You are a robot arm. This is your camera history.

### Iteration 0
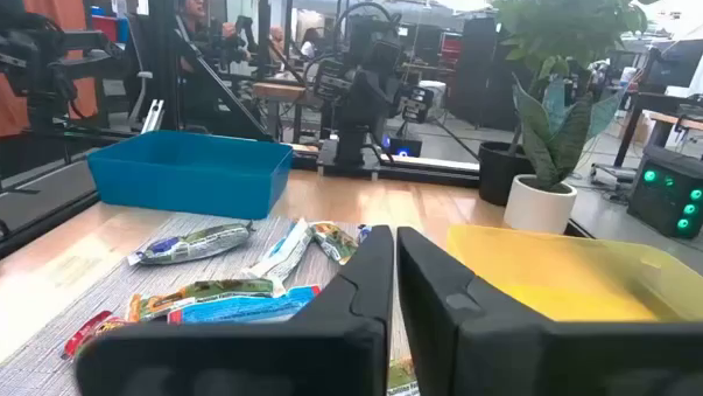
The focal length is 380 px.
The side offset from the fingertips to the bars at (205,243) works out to 186mm left.

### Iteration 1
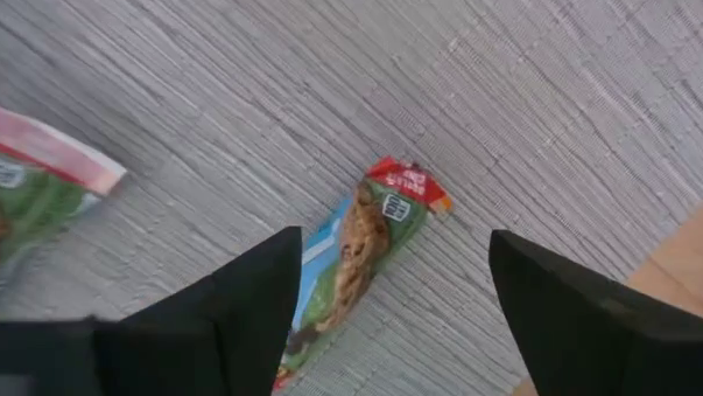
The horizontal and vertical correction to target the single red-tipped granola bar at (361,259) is 11mm left and 5mm down.
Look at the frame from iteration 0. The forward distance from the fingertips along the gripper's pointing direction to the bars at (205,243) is 275mm.
